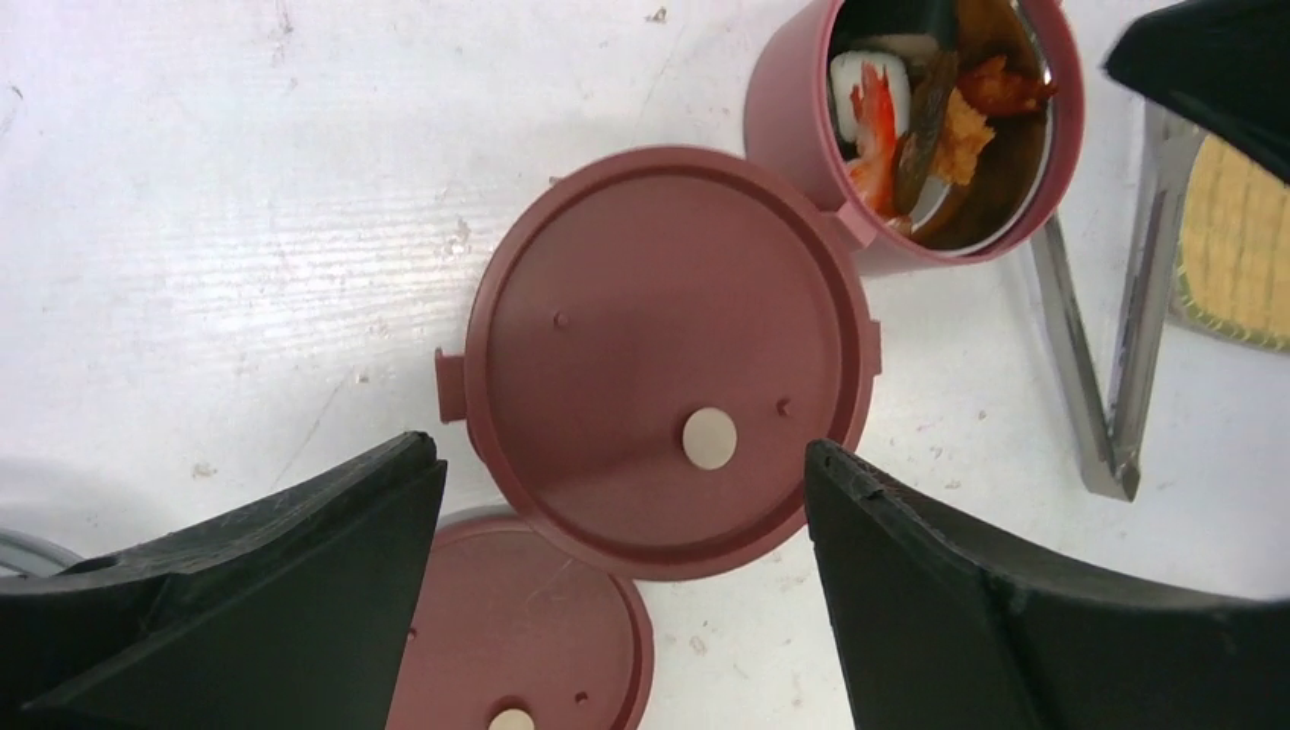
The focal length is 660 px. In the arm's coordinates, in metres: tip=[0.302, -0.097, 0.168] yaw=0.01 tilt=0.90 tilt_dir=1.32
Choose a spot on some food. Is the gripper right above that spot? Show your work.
Food: at (1006, 95)
Spot straight below the gripper: (560, 417)
Gap right in the picture ≈ 0.229 m
Gap up in the picture ≈ 0.150 m
Picture right, in the arm's axes = (cos(yaw), sin(yaw)) = (cos(0.01), sin(0.01)) = (1.000, 0.010)
Picture up, in the arm's axes = (-sin(yaw), cos(yaw)) = (-0.010, 1.000)
Move = gap right · picture right + gap up · picture up = 0.229 · (1.000, 0.010) + 0.150 · (-0.010, 1.000) = (0.228, 0.152) m
New position = tip + move = (0.302, -0.097) + (0.228, 0.152) = (0.530, 0.055) m
Distance to move = √(0.228² + 0.152²) = 0.274 m
Lined up (within 0.02 m)? 0.274 ≥ 0.02, so no
